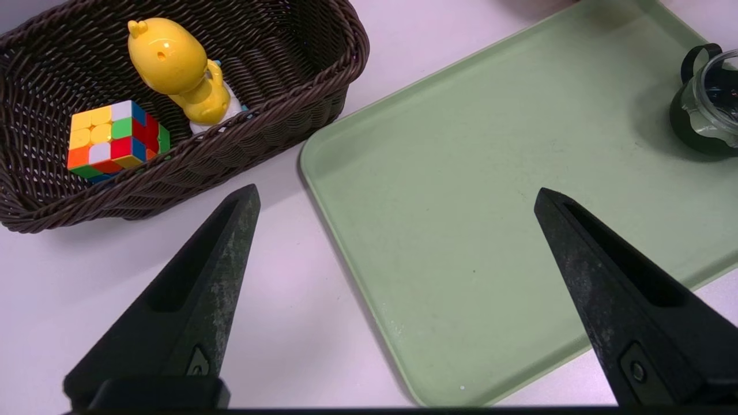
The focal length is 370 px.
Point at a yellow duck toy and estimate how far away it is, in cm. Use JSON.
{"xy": [175, 68], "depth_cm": 27.0}
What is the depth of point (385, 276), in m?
0.310
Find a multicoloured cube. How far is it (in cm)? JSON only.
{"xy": [119, 137], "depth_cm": 30.5}
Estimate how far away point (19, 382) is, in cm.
32.0
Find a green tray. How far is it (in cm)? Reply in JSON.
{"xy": [539, 116], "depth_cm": 34.4}
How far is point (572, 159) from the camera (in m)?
0.325
